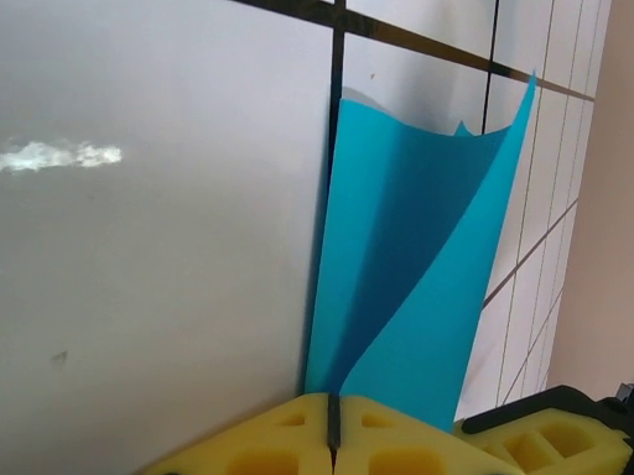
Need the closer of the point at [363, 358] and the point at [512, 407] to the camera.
point at [363, 358]
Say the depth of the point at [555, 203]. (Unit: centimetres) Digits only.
36.5
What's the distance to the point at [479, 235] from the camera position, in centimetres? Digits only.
10.8
